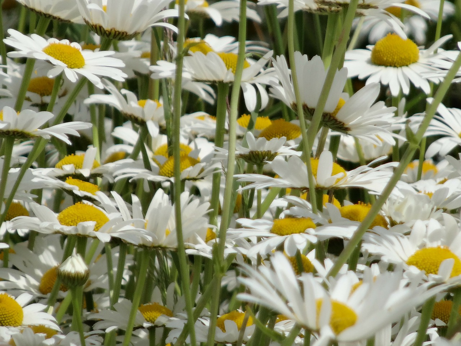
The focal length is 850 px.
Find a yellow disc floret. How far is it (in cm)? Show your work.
Pixel: (82, 215)
Edge pixels: (58, 214), (108, 217)
Size in pixels = √((108 − 58)² + (217 − 214)²) = 50 px
True size ≈ 2.0 cm
Distance = focal length × true size / size in pixels = 850 × 2.0 / 50 = 34.0 cm
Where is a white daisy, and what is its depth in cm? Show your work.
Pixel: (66, 57)
Edge pixels: (4, 39), (126, 75)
Size in pixels = √((126 − 4)² + (75 − 39)²) = 127 px
True size ≈ 5.6 cm
Distance = focal length × true size / size in pixels = 850 × 5.6 / 127 = 37.5 cm
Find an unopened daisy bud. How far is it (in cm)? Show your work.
Pixel: (74, 271)
Edge pixels: (68, 286), (79, 254)
Size in pixels = √((79 − 68)² + (286 − 254)²) = 34 px
True size ≈ 1.3 cm
Distance = focal length × true size / size in pixels = 850 × 1.3 / 34 = 32.5 cm
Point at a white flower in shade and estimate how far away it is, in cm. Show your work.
Pixel: (321, 174)
Edge pixels: (235, 176), (390, 174)
Size in pixels = √((390 − 235)² + (176 − 174)²) = 155 px
True size ≈ 6.0 cm
Distance = focal length × true size / size in pixels = 850 × 6.0 / 155 = 32.9 cm
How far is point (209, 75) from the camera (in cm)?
39.2
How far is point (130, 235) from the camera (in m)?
0.331
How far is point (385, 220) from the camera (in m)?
0.348
